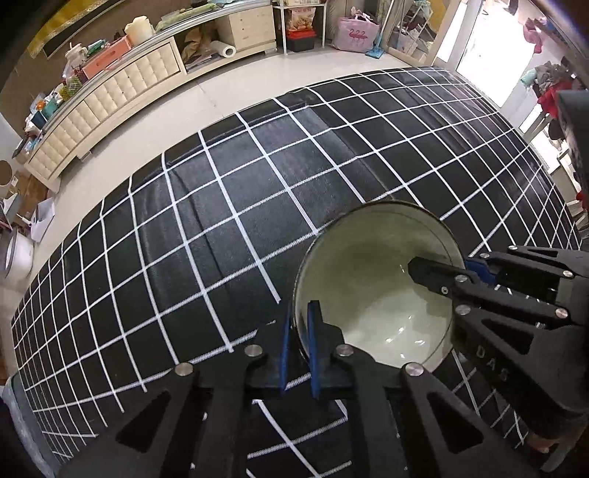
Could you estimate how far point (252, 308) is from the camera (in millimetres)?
161

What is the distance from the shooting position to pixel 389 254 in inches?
5.37

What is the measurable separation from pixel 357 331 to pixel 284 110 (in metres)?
0.24

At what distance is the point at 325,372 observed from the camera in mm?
70

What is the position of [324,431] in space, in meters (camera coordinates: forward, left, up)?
(0.128, -0.020, -0.140)

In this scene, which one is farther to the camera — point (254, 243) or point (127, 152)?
point (127, 152)

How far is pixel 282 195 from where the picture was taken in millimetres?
191

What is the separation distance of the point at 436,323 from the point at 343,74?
1.29m

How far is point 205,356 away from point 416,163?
0.876ft

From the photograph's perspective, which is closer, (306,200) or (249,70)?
(306,200)

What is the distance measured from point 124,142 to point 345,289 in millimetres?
1307

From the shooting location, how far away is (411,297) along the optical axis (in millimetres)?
136

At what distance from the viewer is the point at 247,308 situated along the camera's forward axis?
16.2 centimetres

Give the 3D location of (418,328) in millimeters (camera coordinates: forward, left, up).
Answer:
(126, -79, -54)

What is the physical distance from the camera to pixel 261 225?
0.18 m

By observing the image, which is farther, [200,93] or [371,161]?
[200,93]

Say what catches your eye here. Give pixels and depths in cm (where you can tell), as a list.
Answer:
- pink bag [355, 32]
- bright doorway [490, 47]
- white grid [228, 206]: 18.9 cm
- long cream cabinet [122, 99]

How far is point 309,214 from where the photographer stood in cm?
18.5
